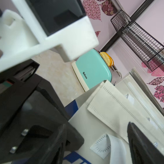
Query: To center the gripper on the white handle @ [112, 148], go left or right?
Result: Pretty sure it's right.
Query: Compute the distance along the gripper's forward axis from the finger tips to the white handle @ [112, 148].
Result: Something like 5 mm.
